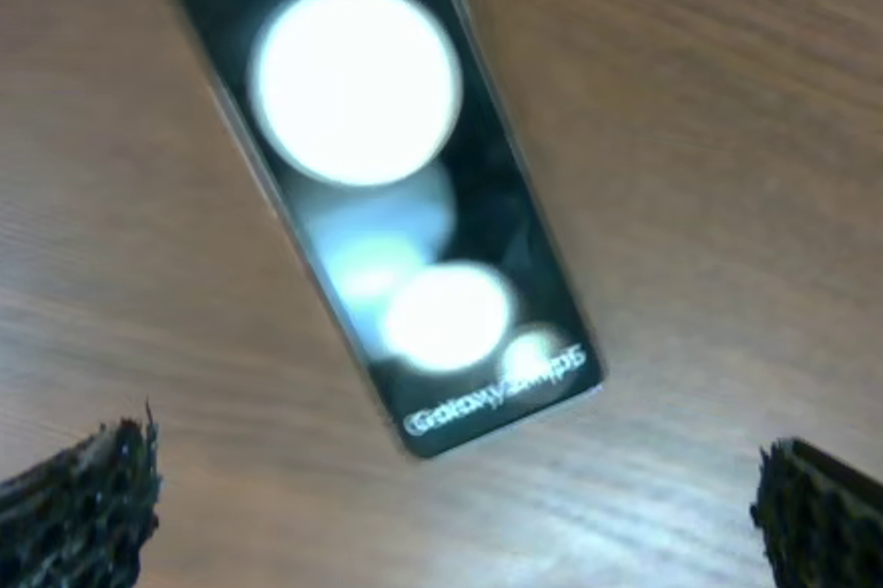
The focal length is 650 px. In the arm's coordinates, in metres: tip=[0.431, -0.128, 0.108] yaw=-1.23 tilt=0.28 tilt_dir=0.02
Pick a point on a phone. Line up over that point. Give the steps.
Phone: at (324, 11)
Going straight down, the gripper lands at: (436, 279)
Gap right in the image ≈ -0.031 m
Gap up in the image ≈ 0.079 m
Image right, in the arm's axes = (cos(yaw), sin(yaw)) = (cos(-1.23), sin(-1.23)) = (0.334, -0.942)
Image up, in the arm's axes = (-sin(yaw), cos(yaw)) = (0.942, 0.334)
Move = gap right × image right + gap up × image up = -0.031 × (0.334, -0.942) + 0.079 × (0.942, 0.334) = (0.064, 0.056) m
Target = tip + move = (0.431, -0.128) + (0.064, 0.056) = (0.495, -0.072) m
Length of the move = √(0.064² + 0.056²) = 0.085 m
Lined up already (within 0.02 m)? 0.085 ≥ 0.02, so no
